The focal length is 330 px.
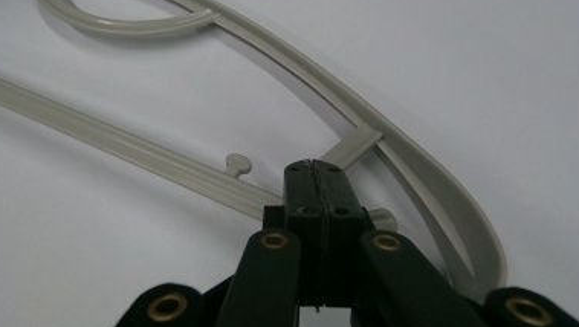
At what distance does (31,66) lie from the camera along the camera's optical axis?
0.523 feet

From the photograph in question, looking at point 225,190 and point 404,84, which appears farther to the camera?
point 404,84

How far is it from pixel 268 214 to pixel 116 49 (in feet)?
0.424

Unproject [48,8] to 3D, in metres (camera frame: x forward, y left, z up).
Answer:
(0.168, 0.127, 0.082)

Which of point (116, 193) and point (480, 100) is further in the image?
point (480, 100)

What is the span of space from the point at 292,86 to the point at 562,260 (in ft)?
0.402

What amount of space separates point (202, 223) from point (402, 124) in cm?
9.0

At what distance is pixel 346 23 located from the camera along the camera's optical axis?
0.165 metres

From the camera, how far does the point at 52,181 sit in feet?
0.431

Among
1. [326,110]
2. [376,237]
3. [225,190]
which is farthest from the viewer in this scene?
[326,110]

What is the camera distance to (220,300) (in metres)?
0.063

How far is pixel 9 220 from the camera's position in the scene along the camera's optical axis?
0.131m

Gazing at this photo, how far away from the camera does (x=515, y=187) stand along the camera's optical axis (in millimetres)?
132

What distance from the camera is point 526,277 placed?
100 millimetres

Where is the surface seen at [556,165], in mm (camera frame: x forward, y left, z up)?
(135, -106, -1)

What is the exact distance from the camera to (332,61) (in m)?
0.156

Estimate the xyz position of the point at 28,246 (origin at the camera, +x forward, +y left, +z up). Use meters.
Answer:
(0.127, 0.104, -0.033)

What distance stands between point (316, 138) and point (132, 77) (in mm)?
93

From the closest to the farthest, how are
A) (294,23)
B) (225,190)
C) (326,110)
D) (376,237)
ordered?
(376,237) < (225,190) < (326,110) < (294,23)

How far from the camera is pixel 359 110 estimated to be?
0.130 meters

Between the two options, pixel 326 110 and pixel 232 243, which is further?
pixel 326 110

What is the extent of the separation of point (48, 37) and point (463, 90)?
20.6 cm

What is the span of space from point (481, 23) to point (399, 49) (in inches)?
1.72
